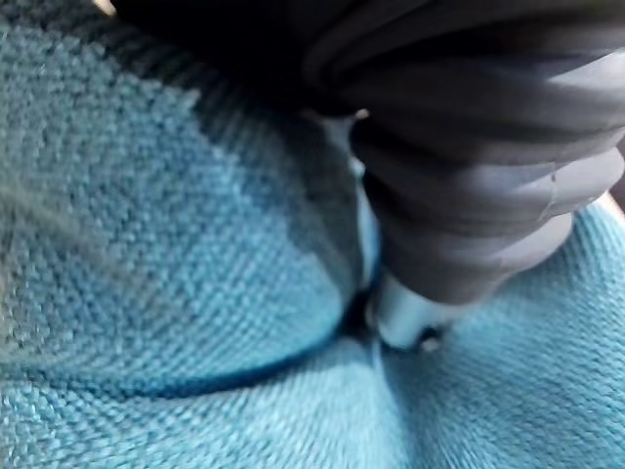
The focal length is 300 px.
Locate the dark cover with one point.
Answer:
[468, 147]

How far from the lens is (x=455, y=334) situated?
8.9 cm

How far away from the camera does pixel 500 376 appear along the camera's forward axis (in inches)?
3.14

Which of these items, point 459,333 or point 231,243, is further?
point 459,333

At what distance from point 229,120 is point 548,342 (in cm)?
9.1

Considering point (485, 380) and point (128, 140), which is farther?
point (485, 380)

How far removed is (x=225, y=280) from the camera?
62 mm

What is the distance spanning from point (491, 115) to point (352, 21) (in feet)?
0.090

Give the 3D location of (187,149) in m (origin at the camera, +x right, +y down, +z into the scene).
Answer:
(-0.025, -0.020, 0.059)

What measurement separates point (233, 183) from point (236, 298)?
24 millimetres

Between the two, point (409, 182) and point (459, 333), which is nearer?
point (409, 182)

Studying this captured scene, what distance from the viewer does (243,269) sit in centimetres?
6.4

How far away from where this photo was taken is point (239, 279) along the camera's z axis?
0.208ft

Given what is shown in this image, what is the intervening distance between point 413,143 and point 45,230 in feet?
0.232

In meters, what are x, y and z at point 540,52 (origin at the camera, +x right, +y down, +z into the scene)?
(0.033, -0.030, 0.046)

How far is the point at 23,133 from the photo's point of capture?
0.051 m

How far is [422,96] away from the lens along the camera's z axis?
0.175ft

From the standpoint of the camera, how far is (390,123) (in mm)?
61
